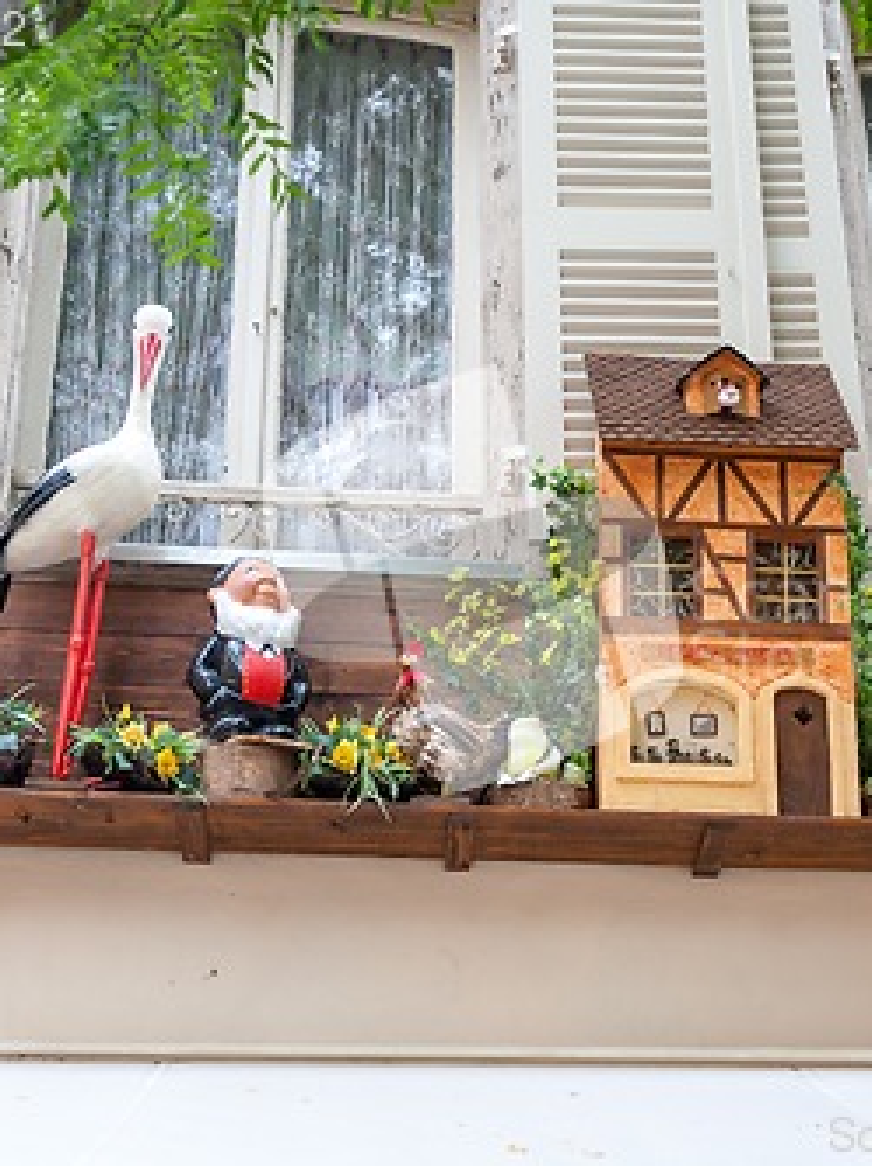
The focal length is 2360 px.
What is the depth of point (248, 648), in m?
4.910
